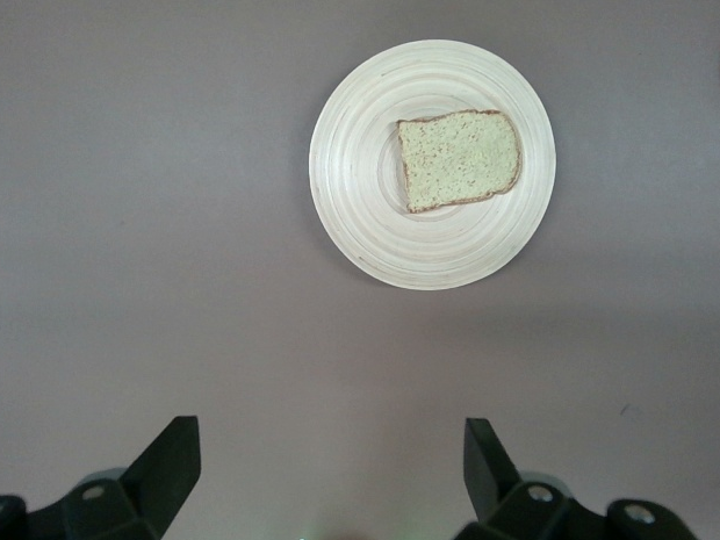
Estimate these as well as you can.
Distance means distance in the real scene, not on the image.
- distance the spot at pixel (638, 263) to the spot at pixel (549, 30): 0.320 metres
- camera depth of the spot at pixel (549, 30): 0.559 metres
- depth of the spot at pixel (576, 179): 0.585 metres
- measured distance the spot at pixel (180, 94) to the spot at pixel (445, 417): 0.574 metres
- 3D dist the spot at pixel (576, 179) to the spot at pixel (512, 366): 0.266 metres
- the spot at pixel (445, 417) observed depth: 0.644 metres
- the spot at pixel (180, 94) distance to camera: 0.594 metres
